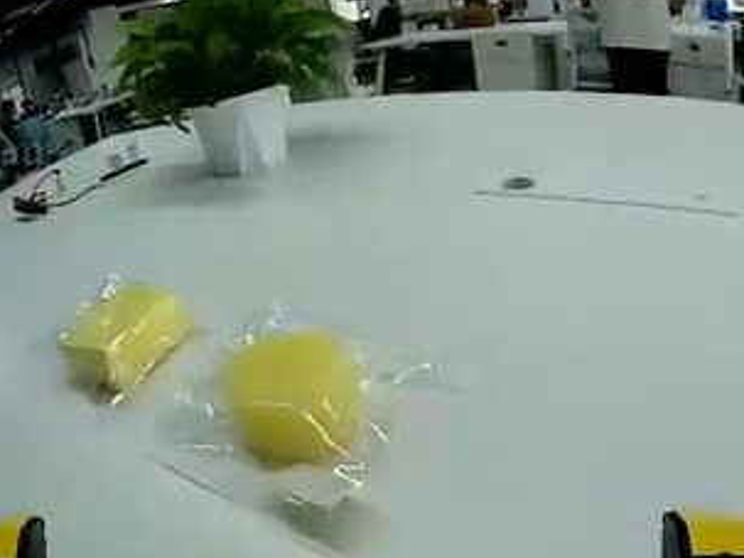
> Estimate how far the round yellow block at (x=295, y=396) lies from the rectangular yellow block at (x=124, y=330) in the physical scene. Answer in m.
My estimate is 0.17 metres.
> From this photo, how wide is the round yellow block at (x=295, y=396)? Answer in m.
It's about 0.08 metres across.
